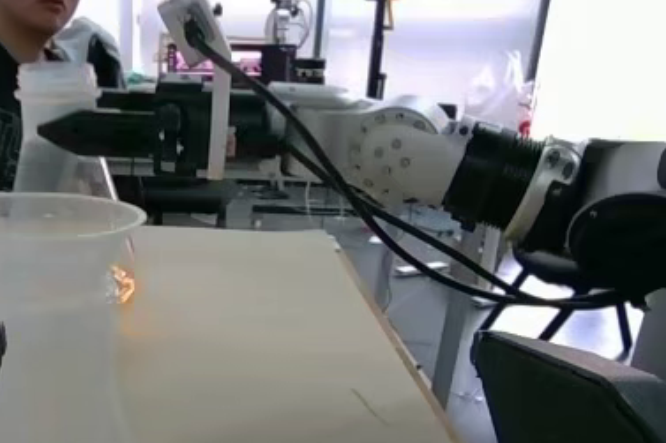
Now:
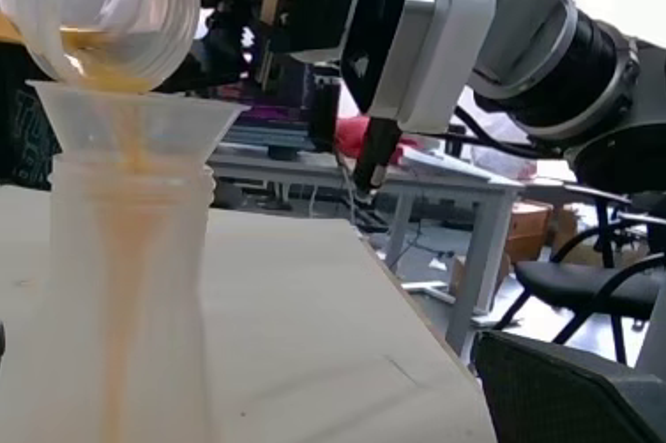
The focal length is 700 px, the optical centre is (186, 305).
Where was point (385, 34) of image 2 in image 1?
moved
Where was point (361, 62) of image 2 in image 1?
moved
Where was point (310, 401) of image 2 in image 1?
out of view
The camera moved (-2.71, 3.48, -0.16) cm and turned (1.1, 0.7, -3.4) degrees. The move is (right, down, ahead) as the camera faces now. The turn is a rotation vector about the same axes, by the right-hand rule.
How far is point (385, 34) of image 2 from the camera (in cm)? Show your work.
Match in image 1: it moved, so can't triangulate
Depth by eye ≈ 19.8 cm
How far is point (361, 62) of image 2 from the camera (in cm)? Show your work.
Match in image 1: it moved, so can't triangulate
Depth by eye ≈ 21.6 cm
